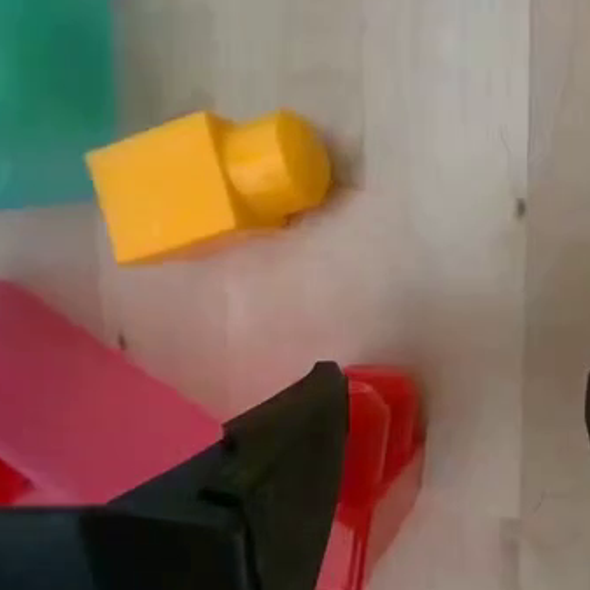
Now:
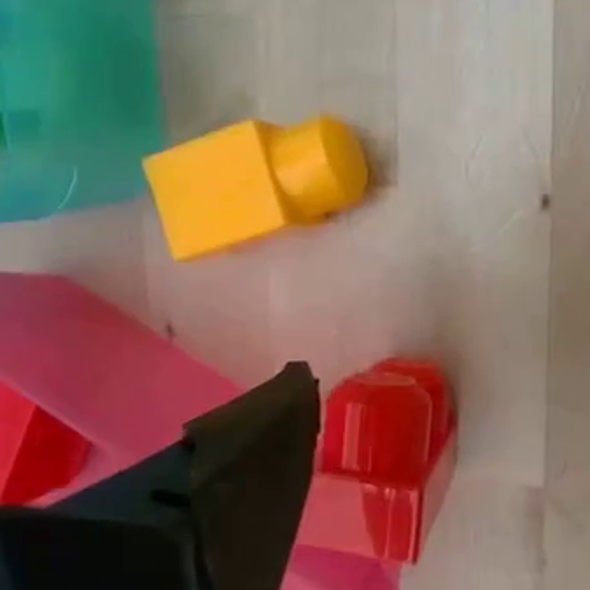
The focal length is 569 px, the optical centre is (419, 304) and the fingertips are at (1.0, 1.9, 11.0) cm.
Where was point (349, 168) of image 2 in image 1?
[307, 168]
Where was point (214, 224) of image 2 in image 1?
[162, 226]
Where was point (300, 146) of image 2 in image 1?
[254, 142]
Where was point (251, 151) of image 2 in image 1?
[201, 146]
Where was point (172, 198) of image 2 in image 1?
[116, 196]
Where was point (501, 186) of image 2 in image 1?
[474, 190]
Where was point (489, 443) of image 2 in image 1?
[460, 467]
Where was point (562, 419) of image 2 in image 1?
[540, 443]
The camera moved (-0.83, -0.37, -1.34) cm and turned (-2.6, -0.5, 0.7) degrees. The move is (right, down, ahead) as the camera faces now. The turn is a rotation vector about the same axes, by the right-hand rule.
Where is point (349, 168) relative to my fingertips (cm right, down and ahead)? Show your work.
Same point in image 1: (307, 168)
Lens distortion: small
Without the rotation = (307, 168) rotated by (2.6, 0.5, -0.7) degrees = (309, 142)
Parallax in x = 309 - 349 = -40 px
Pixels from centre = 309 - 419 = -110 px
Depth = (focal length * move right - pixels from centre * move ahead) / parallax = (569 * (-0.83) - (-110) * (-1.34)) / (-40) = (-472.27 - 147.4) / (-40) = -619.67 / (-40) = 15.5 cm
Right of the camera = (x - centre x) * depth / focal length = (349 - 419) * 15.5 / 569 = -1.9 cm
Down from the camera = (y - centre y) * depth / focal length = (168 - 304) * 15.5 / 569 = -3.7 cm
Offset = (right, down, depth) - fingertips = (-1.9, -3.7, 15.5) - (1.0, 1.9, 11.0) = (-2.9, -5.6, 4.5) cm
Would the fingertips close on that exact spot? no
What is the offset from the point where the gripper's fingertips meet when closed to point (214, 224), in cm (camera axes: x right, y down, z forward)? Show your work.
Same point in image 1: (162, 226)
Lens distortion: small
Without the rotation = (162, 226) rotated by (2.6, 0.5, -0.7) degrees = (165, 203)
Parallax in x = 165 - 214 = -49 px
Pixels from centre = 165 - 419 = -254 px
Depth = (focal length * move right - pixels from centre * move ahead) / parallax = (569 * (-0.83) - (-254) * (-1.34)) / (-49) = (-472.27 - 340.36) / (-49) = -812.63 / (-49) = 16.6 cm
Right of the camera = (x - centre x) * depth / focal length = (214 - 419) * 16.6 / 569 = -6.0 cm
Down from the camera = (y - centre y) * depth / focal length = (224 - 304) * 16.6 / 569 = -2.3 cm
Offset = (right, down, depth) - fingertips = (-6.0, -2.3, 16.6) - (1.0, 1.9, 11.0) = (-7.0, -4.2, 5.6) cm
Would the fingertips close on that exact spot? no
